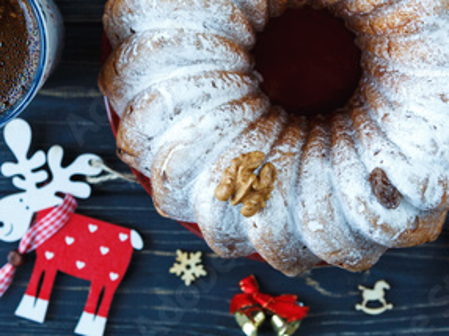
[request] Tell me the actual length of the reindeer antler seen at <24, 162>. Answer in a sentence.
[reply] The longest measurement of the reindeer antler seen at <24, 162> is around 0.040 m.
[request] Does the reindeer antler seen at <24, 162> measure wider than 0.01 m across? Reply YES or NO.
[reply] YES
[request] Need depth of the bundt cake from the camera. Answer in a sentence.
[reply] In camera coordinates, the bundt cake has a depth of 0.461 m.
